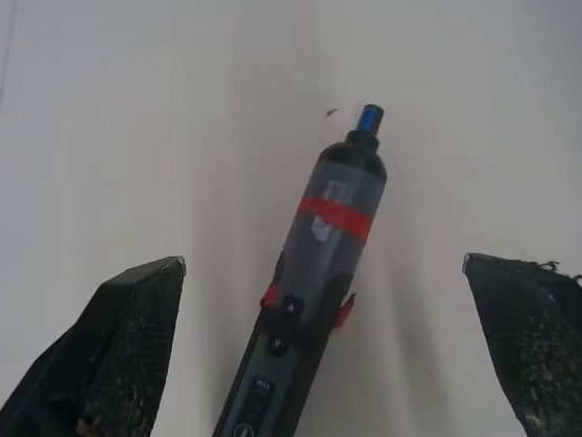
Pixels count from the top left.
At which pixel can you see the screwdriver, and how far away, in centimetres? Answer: [319, 293], 15cm
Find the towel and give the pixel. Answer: I can't spot any towel.
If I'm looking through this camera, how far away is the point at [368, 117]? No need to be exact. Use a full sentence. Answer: The point at [368, 117] has a depth from the camera of 18cm.
